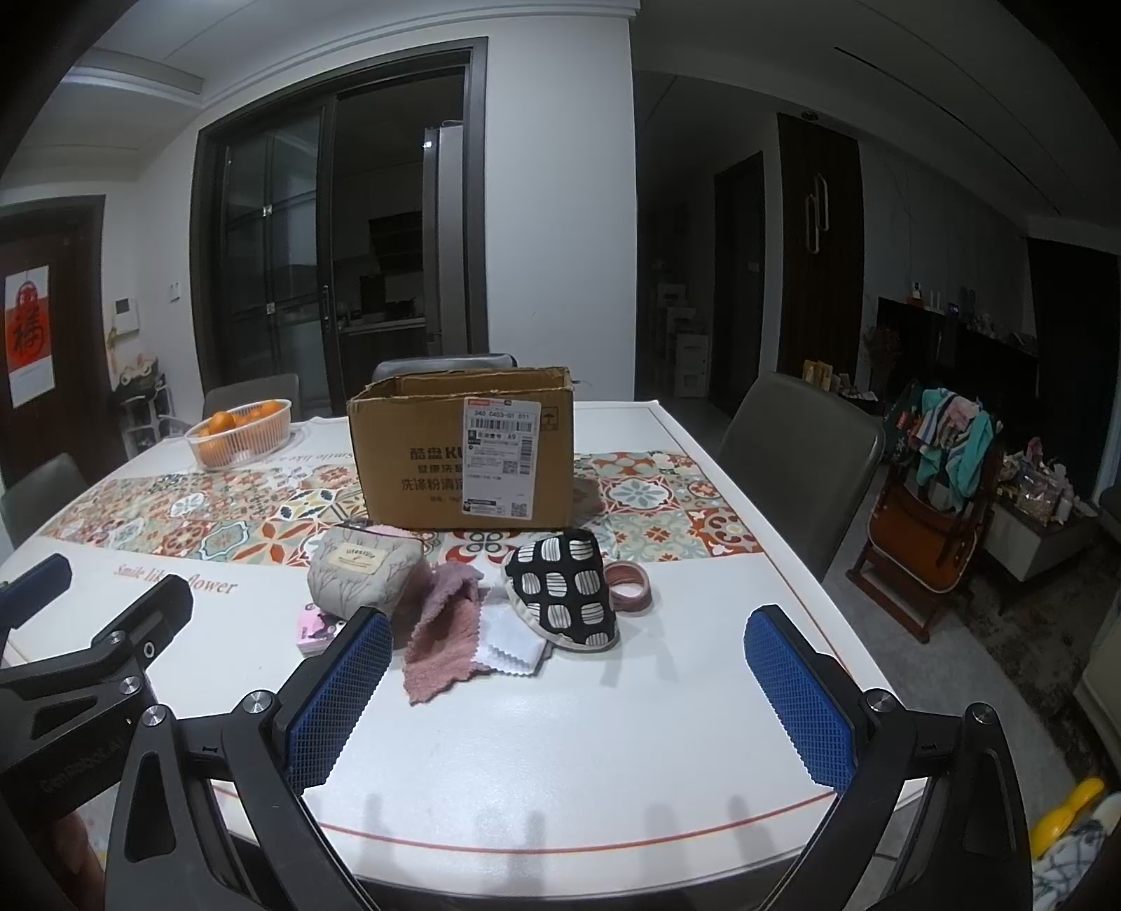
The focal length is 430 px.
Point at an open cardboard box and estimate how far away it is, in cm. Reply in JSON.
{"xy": [466, 456], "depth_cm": 41.6}
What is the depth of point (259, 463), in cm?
66.4
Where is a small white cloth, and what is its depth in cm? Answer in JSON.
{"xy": [509, 649], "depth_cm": 28.6}
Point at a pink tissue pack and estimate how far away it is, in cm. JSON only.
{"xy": [319, 624], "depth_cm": 28.1}
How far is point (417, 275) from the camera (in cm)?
332.7
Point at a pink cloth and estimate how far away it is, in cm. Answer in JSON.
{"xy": [442, 631], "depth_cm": 30.9}
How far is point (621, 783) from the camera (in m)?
0.20
